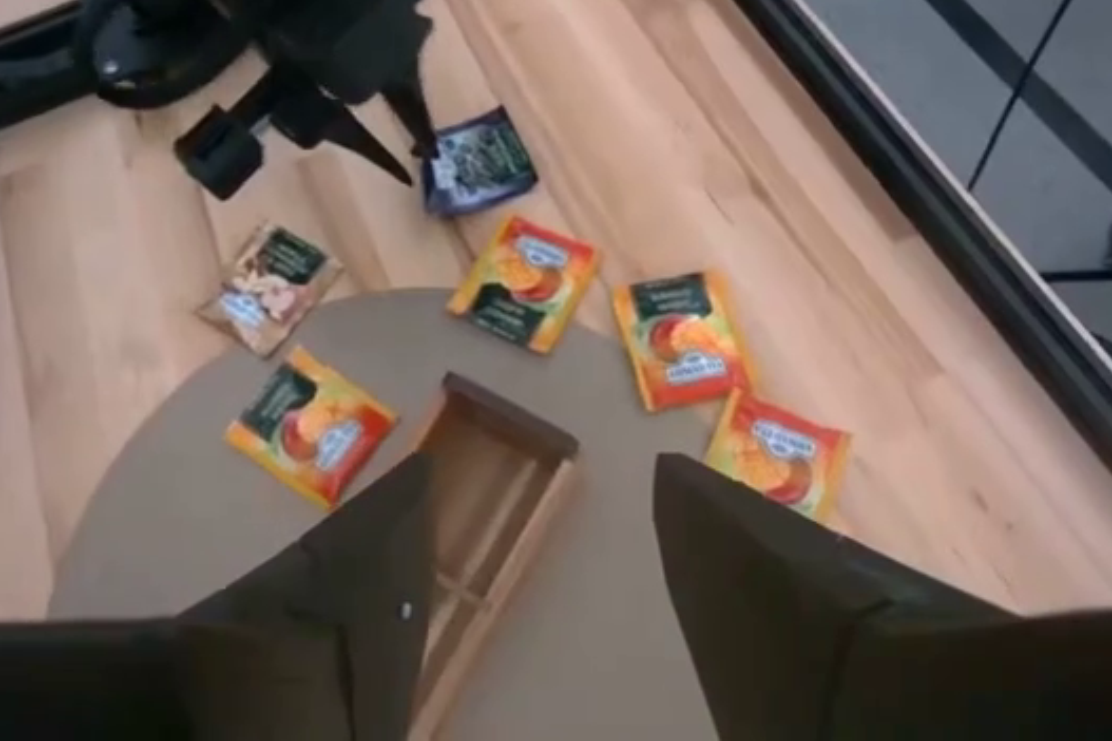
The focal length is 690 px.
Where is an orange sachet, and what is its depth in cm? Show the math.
Pixel: (775, 452)
Edge pixels: (718, 430), (841, 481)
Size in pixels = √((841 - 718)² + (481 - 430)²) = 133 px
Real size ≈ 6.5 cm
Distance = focal length × real size / size in pixels = 690 × 6.5 / 133 = 33.7 cm
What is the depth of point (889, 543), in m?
0.33
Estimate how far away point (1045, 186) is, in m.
1.32
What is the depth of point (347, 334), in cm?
40.6
